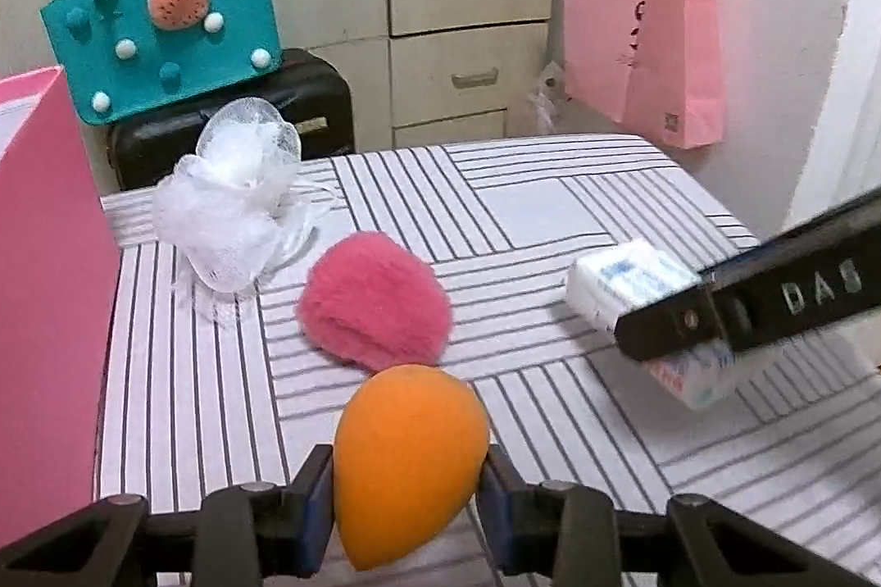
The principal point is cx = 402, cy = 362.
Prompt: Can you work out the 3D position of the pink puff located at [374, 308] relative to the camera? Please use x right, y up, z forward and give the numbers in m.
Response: -0.009, 0.003, 0.223

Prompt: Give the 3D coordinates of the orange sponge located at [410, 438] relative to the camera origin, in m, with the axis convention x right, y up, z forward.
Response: 0.002, -0.027, 0.136

